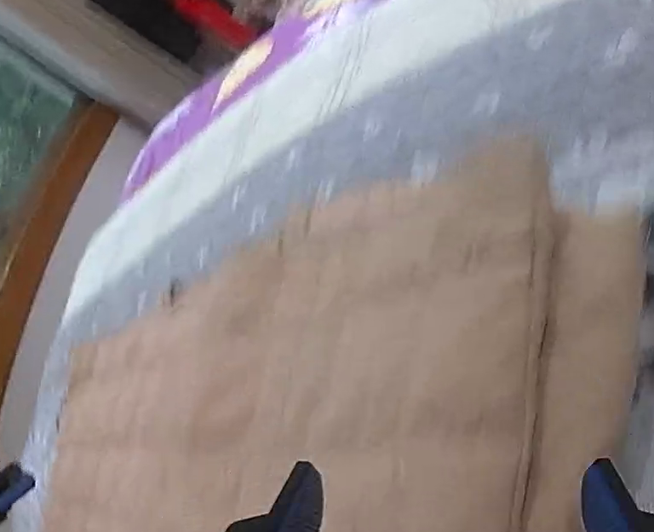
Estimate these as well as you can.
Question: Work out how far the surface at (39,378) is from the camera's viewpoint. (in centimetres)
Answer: 156.4 centimetres.

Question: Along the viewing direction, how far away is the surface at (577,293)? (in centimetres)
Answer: 17.9 centimetres.

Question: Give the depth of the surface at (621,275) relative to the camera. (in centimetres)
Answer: 17.0 centimetres.

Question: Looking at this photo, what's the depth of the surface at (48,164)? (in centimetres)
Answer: 186.8 centimetres.

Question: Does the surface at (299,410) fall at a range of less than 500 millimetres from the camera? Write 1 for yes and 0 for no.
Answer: 1

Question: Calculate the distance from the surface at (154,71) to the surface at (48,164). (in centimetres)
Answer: 58.0 centimetres.

